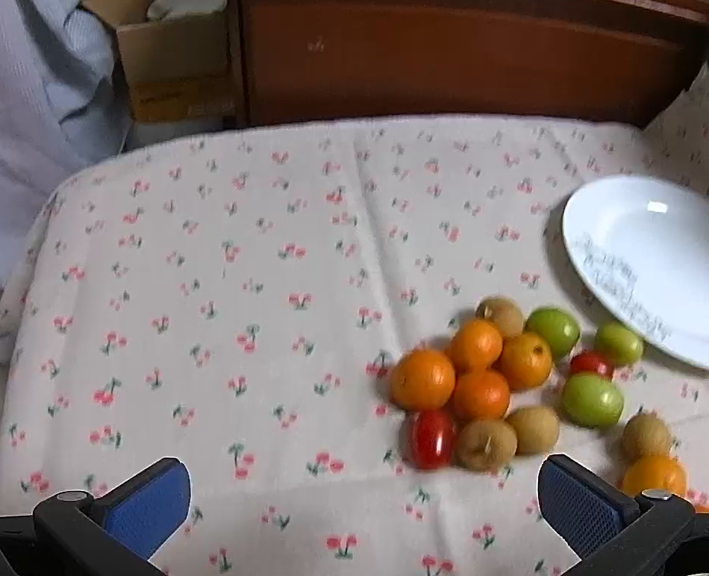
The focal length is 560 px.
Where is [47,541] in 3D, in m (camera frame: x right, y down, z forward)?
(-0.053, 0.042, 0.078)

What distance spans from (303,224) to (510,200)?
16.3cm

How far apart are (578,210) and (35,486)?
0.406 m

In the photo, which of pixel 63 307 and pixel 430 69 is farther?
pixel 430 69

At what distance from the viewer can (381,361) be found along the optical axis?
311 millimetres

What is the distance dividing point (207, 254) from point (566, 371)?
0.243 metres

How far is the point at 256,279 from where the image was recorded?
1.157 ft

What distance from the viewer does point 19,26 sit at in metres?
0.445

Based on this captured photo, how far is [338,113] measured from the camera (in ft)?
1.662

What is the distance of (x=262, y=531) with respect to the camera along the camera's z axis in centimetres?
23.8

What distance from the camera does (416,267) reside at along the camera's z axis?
365mm

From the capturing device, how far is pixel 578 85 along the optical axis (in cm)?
49.1

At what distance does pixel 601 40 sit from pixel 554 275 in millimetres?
261

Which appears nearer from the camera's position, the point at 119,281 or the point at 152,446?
the point at 152,446

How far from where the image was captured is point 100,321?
321 mm

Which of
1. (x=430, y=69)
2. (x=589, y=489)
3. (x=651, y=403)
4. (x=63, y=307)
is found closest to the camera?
(x=589, y=489)

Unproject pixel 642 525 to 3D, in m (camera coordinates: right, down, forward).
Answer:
(0.049, 0.040, 0.079)

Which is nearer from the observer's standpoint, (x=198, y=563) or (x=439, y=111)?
(x=198, y=563)

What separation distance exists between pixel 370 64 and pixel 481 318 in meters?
0.274

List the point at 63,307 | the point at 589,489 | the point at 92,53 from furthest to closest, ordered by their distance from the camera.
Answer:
the point at 92,53, the point at 63,307, the point at 589,489

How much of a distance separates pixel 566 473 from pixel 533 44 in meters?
0.449

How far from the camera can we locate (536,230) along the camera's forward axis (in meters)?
0.399

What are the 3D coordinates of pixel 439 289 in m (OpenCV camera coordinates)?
(0.054, 0.001, 0.353)
